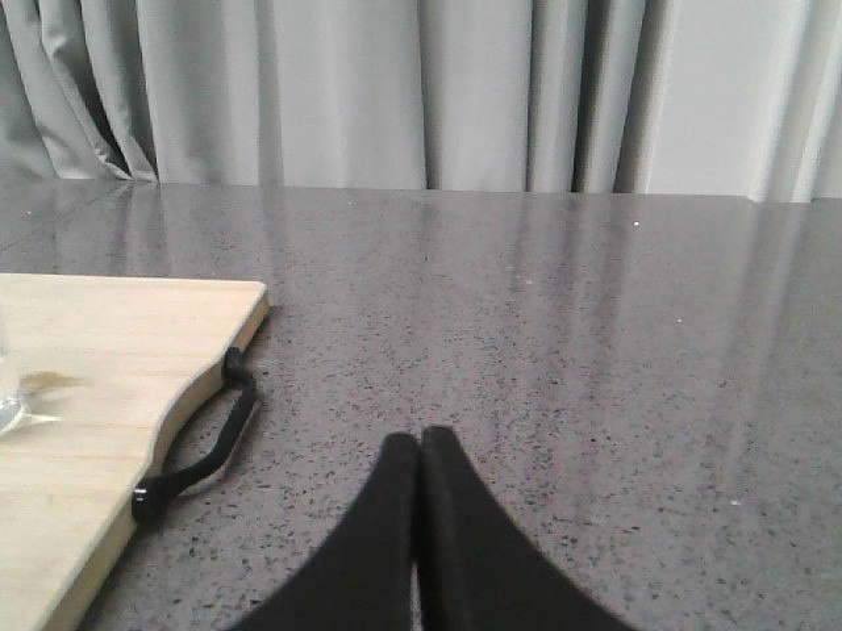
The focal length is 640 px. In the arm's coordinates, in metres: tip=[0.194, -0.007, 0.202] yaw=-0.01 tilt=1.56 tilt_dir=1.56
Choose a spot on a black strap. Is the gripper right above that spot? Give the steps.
Black strap: pixel (234, 427)
Going straight down, the gripper lands: below the image
Offset right in the image ~ -0.078 m
Offset up in the image ~ 0.132 m
Image right, in the arm's axes = (cos(yaw), sin(yaw)) = (cos(-0.01), sin(-0.01)) = (1.000, -0.010)
Image up, in the arm's axes = (-sin(yaw), cos(yaw)) = (0.010, 1.000)
Move = offset right * image right + offset up * image up = -0.078 * (1.000, -0.010) + 0.132 * (0.010, 1.000) = (-0.077, 0.133) m
Goal = tip + move = (0.194, -0.007) + (-0.077, 0.133) = (0.117, 0.126) m
Distance to move = sqrt((-0.077)**2 + 0.133**2) = 0.154 m
Lined up (within 0.02 m)? 0.154 >= 0.02, so no
